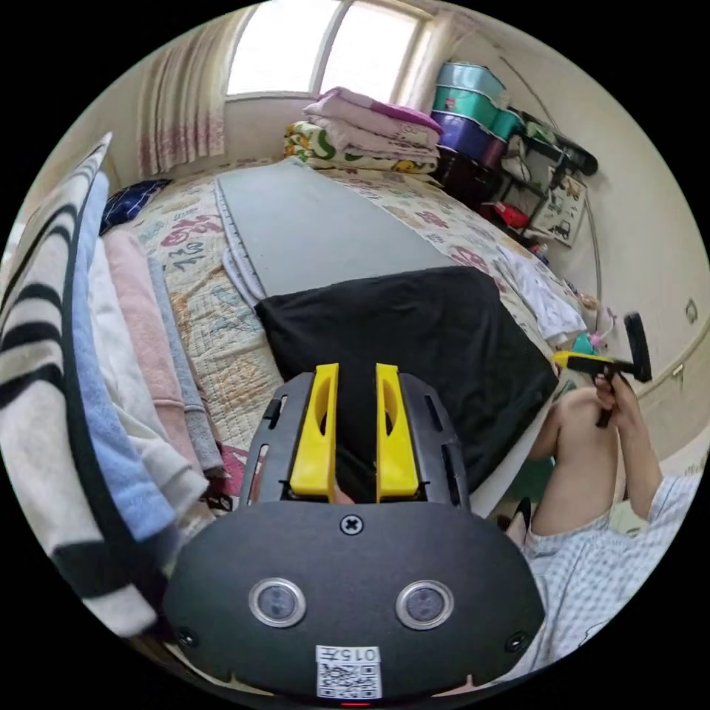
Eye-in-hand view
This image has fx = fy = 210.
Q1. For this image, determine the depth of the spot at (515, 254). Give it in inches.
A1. approximately 22.0 inches

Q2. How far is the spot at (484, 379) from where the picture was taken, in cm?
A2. approximately 29.5 centimeters

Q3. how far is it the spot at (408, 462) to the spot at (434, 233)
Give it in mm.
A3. approximately 749 millimeters

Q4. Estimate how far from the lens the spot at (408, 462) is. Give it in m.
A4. approximately 0.068 meters

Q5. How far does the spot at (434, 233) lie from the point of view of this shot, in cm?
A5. approximately 59.6 centimeters

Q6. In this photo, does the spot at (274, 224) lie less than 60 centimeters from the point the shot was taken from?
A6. yes

